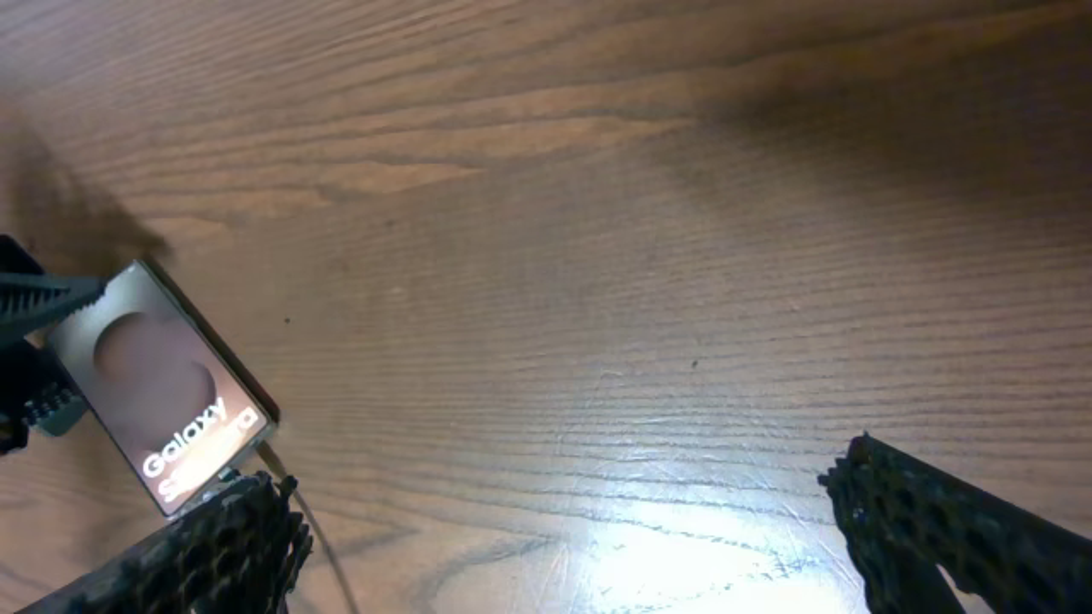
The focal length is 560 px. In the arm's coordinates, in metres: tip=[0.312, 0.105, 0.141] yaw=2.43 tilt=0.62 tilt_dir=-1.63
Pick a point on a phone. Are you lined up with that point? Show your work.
Phone: at (183, 408)
Spot straight below the gripper: (684, 404)
Error right in the picture ~ -0.304 m
Error up in the picture ~ -0.019 m
Picture right, in the arm's axes = (cos(yaw), sin(yaw)) = (cos(2.43), sin(2.43)) = (-0.757, 0.653)
Picture up, in the arm's axes = (-sin(yaw), cos(yaw)) = (-0.653, -0.757)
Move = error right * picture right + error up * picture up = -0.304 * (-0.757, 0.653) + (-0.019) * (-0.653, -0.757) = (0.243, -0.184) m
Target = tip + move = (0.312, 0.105) + (0.243, -0.184) = (0.555, -0.079) m
Distance to move = sqrt(0.243**2 + (-0.184)**2) = 0.305 m
Lined up (within 0.02 m)? 0.305 >= 0.02, so no
